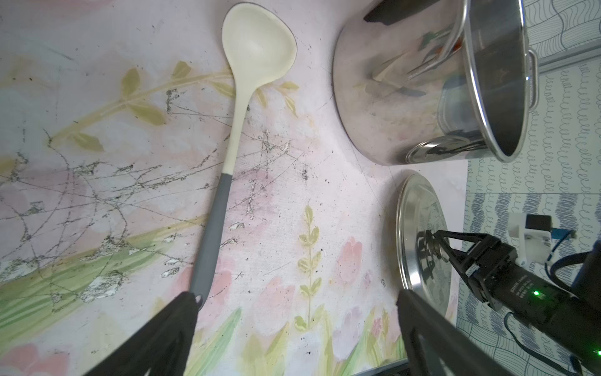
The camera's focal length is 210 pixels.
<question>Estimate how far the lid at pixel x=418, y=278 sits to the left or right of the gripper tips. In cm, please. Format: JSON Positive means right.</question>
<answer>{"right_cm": 20.7}</answer>
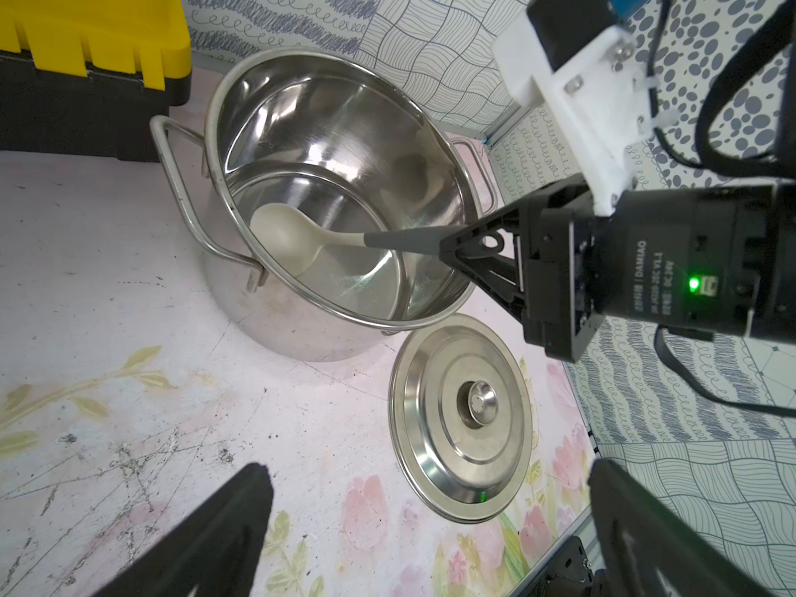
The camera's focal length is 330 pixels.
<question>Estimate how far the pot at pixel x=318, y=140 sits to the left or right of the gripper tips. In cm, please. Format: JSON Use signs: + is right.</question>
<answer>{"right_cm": -13.6}</answer>
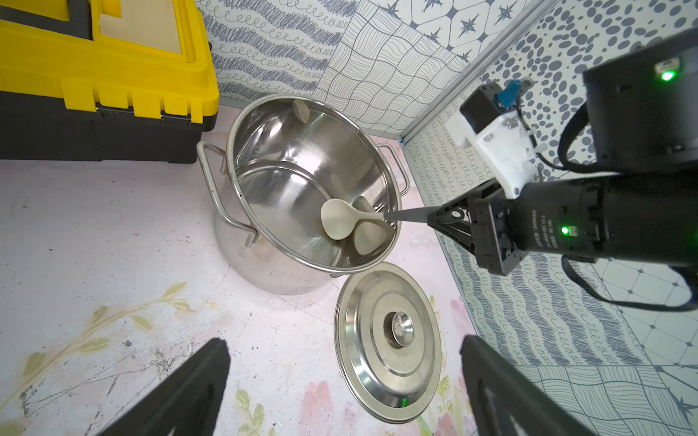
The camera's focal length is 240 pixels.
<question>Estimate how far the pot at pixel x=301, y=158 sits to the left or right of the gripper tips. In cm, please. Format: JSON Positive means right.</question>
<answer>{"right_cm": -8.5}</answer>
